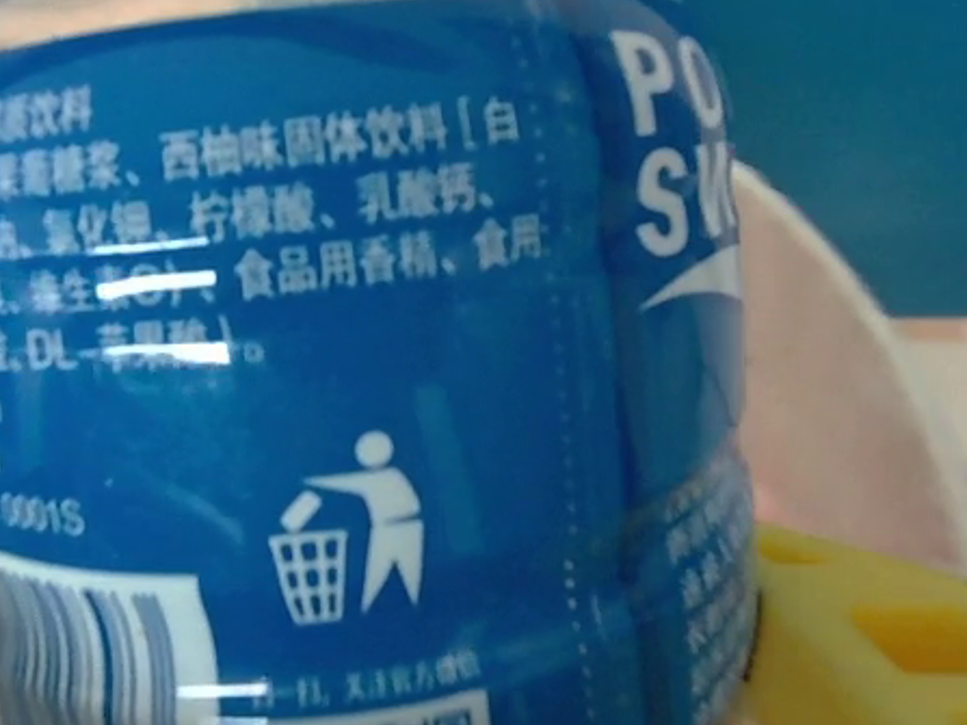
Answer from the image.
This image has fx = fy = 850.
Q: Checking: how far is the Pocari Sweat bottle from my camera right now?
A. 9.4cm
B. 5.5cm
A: B
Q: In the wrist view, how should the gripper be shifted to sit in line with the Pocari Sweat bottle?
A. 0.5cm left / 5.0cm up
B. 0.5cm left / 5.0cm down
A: A
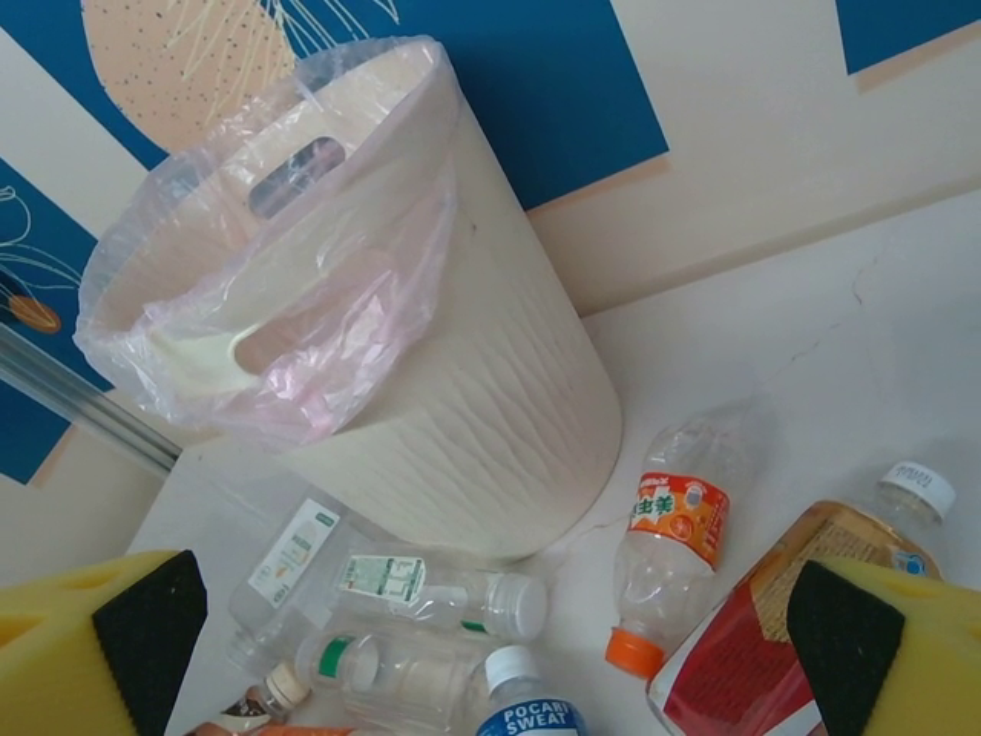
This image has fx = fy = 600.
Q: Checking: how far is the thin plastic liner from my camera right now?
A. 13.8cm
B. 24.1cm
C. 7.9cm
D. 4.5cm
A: B
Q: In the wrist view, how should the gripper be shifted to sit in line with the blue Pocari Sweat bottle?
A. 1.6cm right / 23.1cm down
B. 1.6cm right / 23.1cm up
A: A
